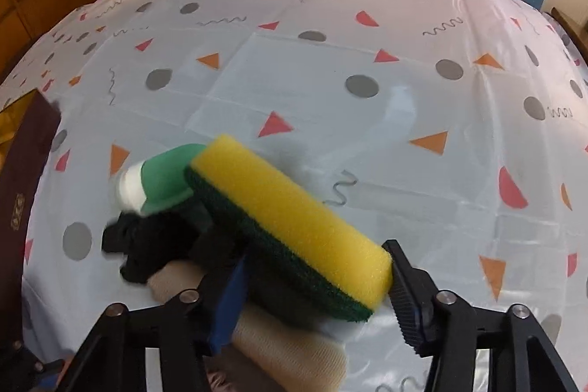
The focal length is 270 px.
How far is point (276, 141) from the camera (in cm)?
19.6
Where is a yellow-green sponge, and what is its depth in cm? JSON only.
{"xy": [329, 261], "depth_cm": 9.1}
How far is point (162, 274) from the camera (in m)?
0.111
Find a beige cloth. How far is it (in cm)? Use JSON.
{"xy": [300, 360], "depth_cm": 9.7}
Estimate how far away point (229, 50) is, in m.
0.248
